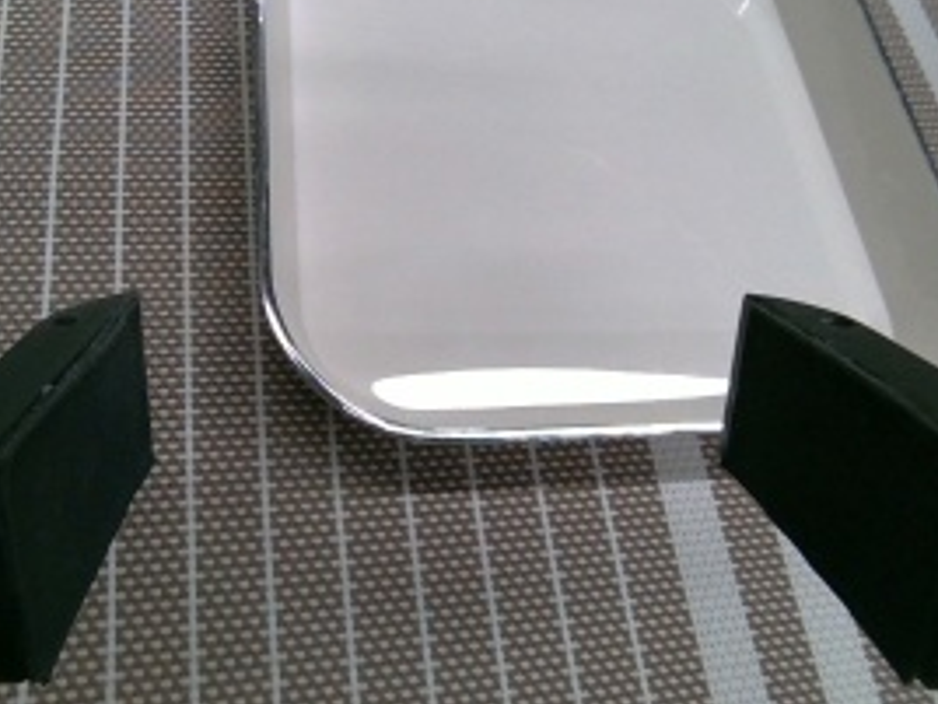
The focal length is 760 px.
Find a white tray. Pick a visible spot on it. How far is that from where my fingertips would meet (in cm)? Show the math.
Where the fingertips would meet: pixel (435, 345), depth: about 11.4 cm
White tray: pixel (572, 173), depth: about 17.4 cm
Forward = object depth - fingertip depth = 17.4 - 11.4 = 6.0 cm
Right of the fingertips: about 3.6 cm
Down from the fingertips: about -3.5 cm
Total distance = sqrt(forward^2 + right^2 + down^2) = sqrt(6.0^2 + 3.6^2 + (-3.5)^2) = 7.8 cm
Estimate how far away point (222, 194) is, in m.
0.15
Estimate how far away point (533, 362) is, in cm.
15.3
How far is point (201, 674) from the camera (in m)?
0.12
